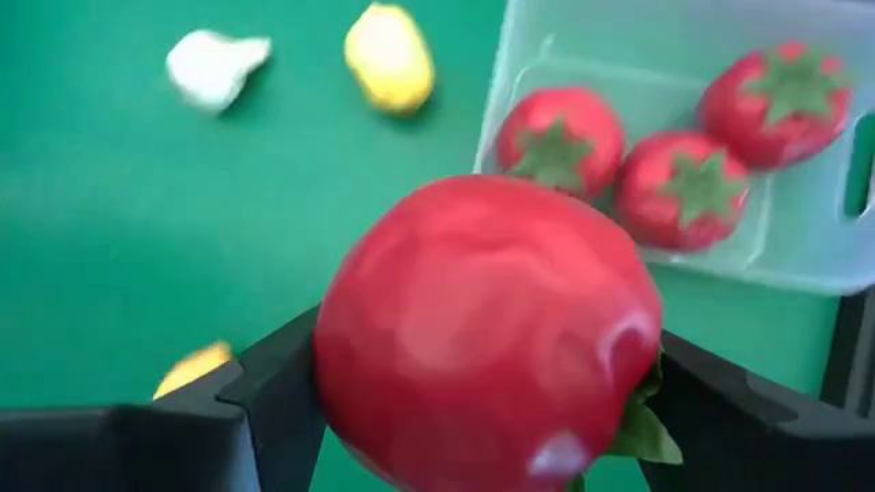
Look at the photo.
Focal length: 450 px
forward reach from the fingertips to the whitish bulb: 0.219 m
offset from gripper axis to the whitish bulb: Left: 0.160 m, up: 0.070 m
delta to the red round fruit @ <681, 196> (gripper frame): Right: 0.114 m, up: 0.001 m, forward: 0.126 m
